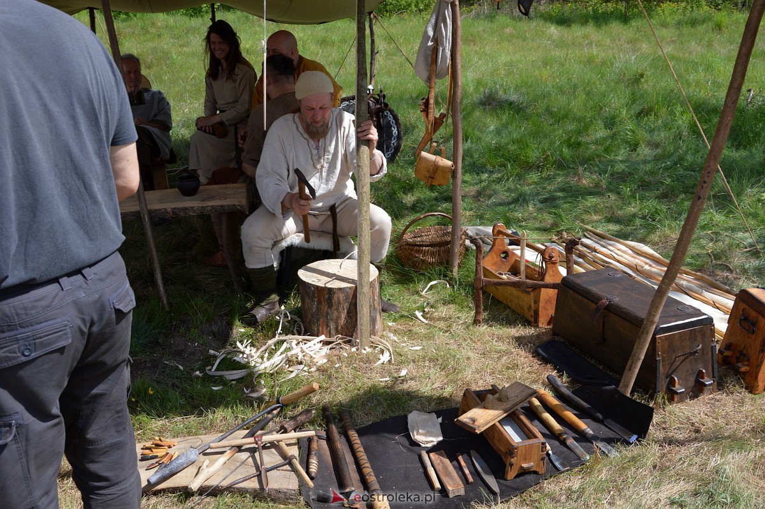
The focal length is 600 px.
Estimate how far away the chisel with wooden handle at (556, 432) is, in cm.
277.9
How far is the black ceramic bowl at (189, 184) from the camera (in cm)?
384.8
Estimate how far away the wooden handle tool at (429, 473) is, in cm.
259.0
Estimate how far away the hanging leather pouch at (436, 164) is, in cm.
427.7
